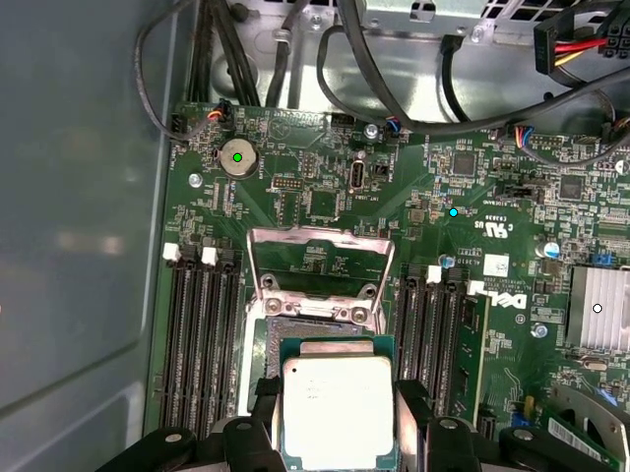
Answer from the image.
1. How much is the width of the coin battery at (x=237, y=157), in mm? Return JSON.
{"result_mm": 23}
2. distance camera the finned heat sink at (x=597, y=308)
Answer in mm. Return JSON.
{"result_mm": 198}
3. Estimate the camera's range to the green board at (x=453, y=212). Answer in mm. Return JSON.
{"result_mm": 211}
